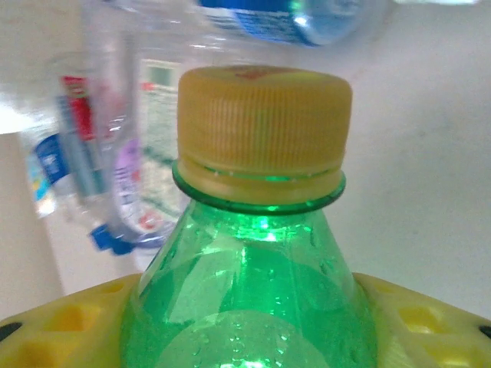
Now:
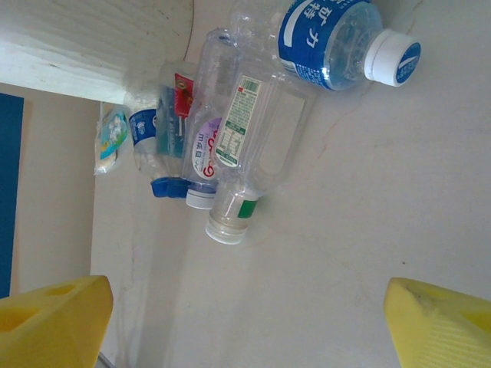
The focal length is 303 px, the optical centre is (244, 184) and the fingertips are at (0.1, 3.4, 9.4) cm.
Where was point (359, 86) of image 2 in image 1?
[364, 26]
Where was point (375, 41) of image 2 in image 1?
out of view
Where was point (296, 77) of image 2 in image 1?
[243, 36]
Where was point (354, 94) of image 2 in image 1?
[357, 44]
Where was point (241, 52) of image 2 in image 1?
[139, 15]
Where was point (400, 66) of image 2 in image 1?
out of view
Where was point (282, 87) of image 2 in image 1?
[221, 65]
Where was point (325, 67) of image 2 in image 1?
[299, 4]
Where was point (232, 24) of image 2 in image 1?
out of view
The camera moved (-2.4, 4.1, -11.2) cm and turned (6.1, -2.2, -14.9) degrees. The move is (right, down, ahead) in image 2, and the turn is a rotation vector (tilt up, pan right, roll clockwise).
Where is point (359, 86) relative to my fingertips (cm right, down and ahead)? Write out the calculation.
Same point in image 1: (364, 26)
Lens distortion: small
With the camera's turn undone = (364, 26) rotated by (-6.1, 2.2, 14.9) degrees = (404, 98)
Shift in x = 404 - 359 = 45 px
Pixels from centre = 404 - 244 = 160 px
Depth = (focal length * move right - pixels from centre * move ahead) / shift = (303 * (-2.4) - 160 * (-11.2)) / 45 = (-727.2 - (-1792)) / 45 = 1064.8 / 45 = 23.7 cm
Right of the camera ≈ 9.1 cm
Down from the camera ≈ -7.7 cm
Offset = (right, down, depth) - fingertips = (9.1, -7.7, 23.7) - (0.1, 3.4, 9.4) = (9.0, -11.1, 14.3) cm
Is that point where the fingertips would close? no
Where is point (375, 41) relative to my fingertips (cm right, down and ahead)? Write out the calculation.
Same point in image 1: out of view, so can't triangulate
Depth ≈ 18.8 cm
Right of the camera ≈ 8.3 cm
Down from the camera ≈ -9.0 cm
Offset = (right, down, depth) - fingertips = (8.3, -9.0, 18.8) - (0.1, 3.4, 9.4) = (8.2, -12.4, 9.4) cm
Is that point where the fingertips would close? no
